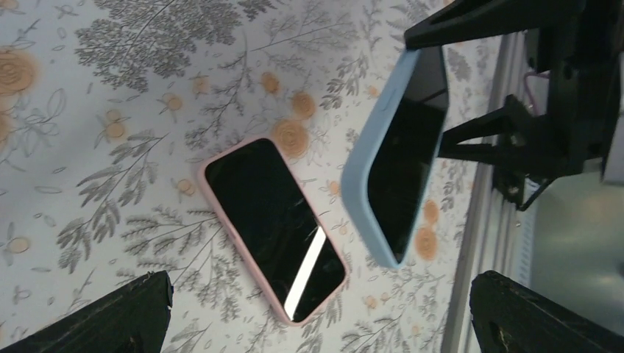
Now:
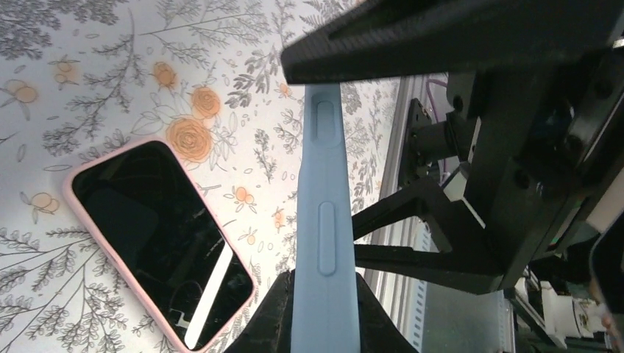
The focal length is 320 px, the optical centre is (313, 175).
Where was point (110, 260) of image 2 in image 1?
[230, 236]
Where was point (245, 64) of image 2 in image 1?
[336, 69]
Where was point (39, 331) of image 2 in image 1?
[183, 286]
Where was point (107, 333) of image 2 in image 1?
[228, 296]
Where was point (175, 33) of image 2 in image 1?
[278, 47]
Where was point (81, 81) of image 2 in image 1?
[209, 91]
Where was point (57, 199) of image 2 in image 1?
[193, 184]
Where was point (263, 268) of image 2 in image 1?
[353, 257]
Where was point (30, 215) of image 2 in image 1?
[177, 196]
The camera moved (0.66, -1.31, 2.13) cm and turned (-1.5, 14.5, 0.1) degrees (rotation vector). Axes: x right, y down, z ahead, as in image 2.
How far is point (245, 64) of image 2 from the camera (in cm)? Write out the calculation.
Match in image 1: (336, 69)
Lens distortion: small
Corrected for the turn = (336, 69) rotated by (1.5, -14.5, -0.1) degrees = (254, 58)
Parallax in x = 254 - 245 = 9 px, too small to triangulate
Depth: about 32.5 cm
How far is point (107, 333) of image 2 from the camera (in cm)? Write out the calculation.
Match in image 1: (228, 296)
Lens distortion: small
Corrected for the turn = (228, 296) rotated by (1.5, -14.5, -0.1) degrees = (135, 299)
Parallax in y = 299 - 333 = -34 px
Pixels from centre = 299 - 175 = 124 px
Depth = (focal length * move down - pixels from centre * move ahead) / parallax = (320 * (-1.31) - 124 * 2.13) / (-34) = (-419.2 - 264.12) / (-34) = -683.32 / (-34) = 20.1 cm
